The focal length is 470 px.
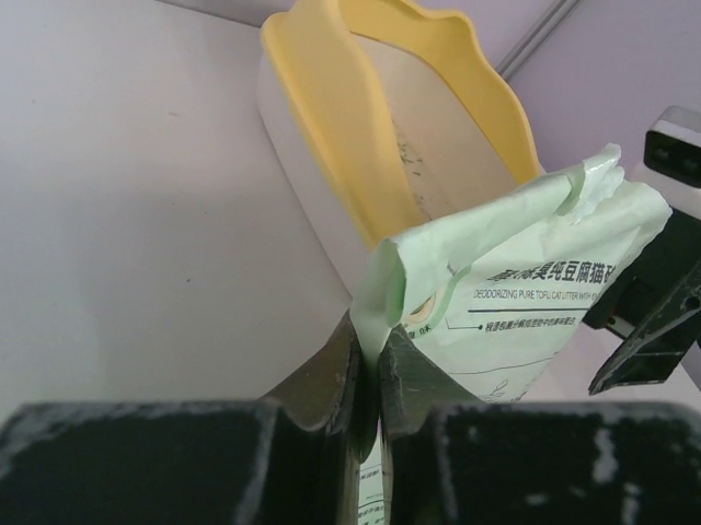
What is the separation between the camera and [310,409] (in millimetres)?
74

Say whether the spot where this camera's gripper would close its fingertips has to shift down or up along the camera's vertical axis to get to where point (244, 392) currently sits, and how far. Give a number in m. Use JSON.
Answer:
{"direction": "down", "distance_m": 0.072}

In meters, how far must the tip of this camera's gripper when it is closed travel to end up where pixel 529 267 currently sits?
0.075

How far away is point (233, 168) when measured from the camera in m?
0.442

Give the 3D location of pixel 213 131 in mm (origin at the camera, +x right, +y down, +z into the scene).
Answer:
(-130, -125, 455)

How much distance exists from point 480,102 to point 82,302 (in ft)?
1.517

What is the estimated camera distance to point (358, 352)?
107 mm

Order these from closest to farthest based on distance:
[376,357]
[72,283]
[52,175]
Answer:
[376,357], [72,283], [52,175]

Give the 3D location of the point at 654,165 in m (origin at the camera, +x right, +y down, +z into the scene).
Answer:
(0.199, -0.064, 0.296)

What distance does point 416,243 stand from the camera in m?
0.096

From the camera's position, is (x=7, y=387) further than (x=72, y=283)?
No

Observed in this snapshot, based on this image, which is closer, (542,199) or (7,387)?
(542,199)

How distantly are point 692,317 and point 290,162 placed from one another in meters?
0.342

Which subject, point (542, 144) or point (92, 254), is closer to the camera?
point (92, 254)

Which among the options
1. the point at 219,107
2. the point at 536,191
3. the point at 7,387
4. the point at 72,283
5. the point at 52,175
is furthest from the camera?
the point at 219,107

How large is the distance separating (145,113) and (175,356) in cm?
23.1

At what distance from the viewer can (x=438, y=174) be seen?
56.8 cm

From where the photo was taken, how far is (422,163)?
0.561 m

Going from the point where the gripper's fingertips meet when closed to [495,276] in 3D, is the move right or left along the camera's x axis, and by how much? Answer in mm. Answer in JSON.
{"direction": "right", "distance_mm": 49}

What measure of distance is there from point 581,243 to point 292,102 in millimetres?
286

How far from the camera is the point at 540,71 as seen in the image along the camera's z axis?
0.890 metres

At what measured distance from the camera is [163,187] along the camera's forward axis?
389 millimetres

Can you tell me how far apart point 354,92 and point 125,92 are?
0.694 ft

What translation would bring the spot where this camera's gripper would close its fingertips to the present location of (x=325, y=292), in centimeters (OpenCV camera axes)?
(-2.8, 0.8, 26.7)

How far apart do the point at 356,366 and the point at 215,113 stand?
1.418ft

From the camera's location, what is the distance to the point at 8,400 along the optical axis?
261 millimetres

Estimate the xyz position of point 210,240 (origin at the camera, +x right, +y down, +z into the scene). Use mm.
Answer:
(-112, -18, 385)
